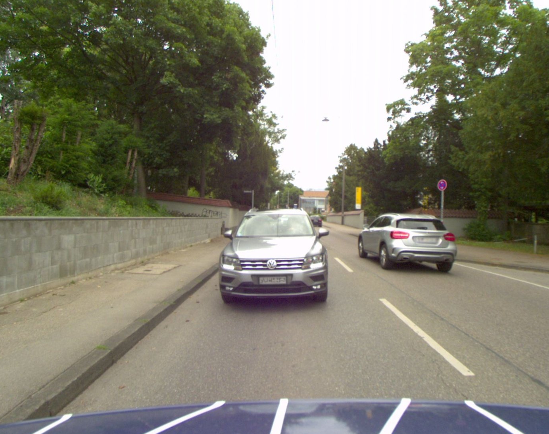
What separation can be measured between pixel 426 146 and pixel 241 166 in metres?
13.3

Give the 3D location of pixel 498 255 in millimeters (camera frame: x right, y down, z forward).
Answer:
(9317, 1586, 14693)

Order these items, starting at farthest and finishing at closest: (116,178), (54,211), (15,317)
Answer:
(116,178) > (54,211) > (15,317)

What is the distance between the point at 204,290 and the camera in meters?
8.01

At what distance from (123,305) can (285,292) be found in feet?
9.08

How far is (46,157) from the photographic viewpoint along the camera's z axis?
436 inches

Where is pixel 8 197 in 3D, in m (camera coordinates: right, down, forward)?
(-6.18, -0.46, 8.59)

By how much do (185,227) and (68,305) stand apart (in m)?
8.39

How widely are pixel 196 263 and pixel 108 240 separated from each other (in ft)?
11.5

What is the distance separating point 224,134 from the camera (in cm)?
1752

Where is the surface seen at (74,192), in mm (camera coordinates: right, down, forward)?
(-6463, -791, 11898)

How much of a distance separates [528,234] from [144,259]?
22188 mm

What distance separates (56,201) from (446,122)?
22241 millimetres

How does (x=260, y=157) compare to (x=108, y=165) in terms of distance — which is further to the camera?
(x=260, y=157)

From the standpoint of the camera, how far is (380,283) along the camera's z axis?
8.19m

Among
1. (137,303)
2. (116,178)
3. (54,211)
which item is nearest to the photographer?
(137,303)

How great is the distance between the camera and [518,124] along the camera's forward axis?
12.7 m

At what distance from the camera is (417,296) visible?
6.92 meters

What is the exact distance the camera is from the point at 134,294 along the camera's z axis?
6.73 metres

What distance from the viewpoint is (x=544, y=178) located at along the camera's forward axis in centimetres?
1554

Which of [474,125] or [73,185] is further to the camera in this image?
[474,125]

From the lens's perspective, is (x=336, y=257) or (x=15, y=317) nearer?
(x=15, y=317)

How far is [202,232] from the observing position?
56.2 ft
